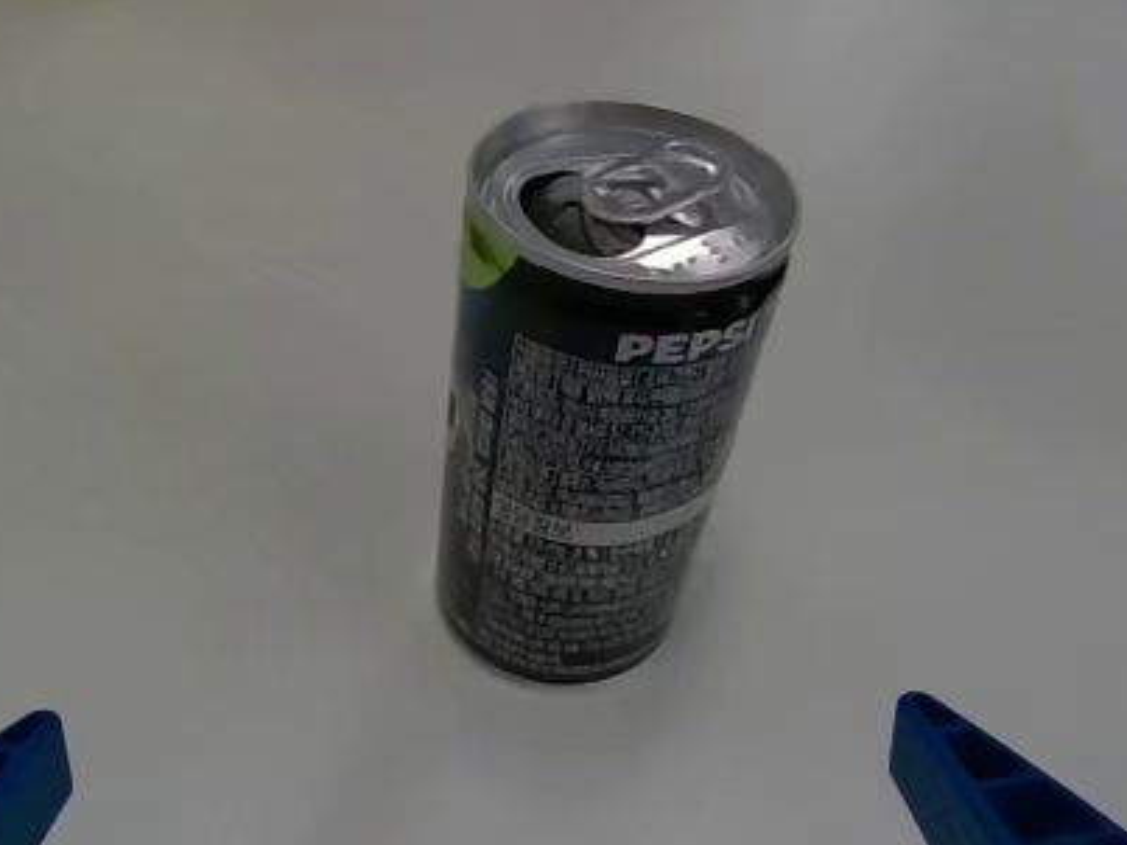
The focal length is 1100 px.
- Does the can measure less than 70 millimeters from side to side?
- Yes.
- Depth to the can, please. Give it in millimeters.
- 166 millimeters, roughly.
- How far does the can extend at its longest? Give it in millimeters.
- Around 111 millimeters long.
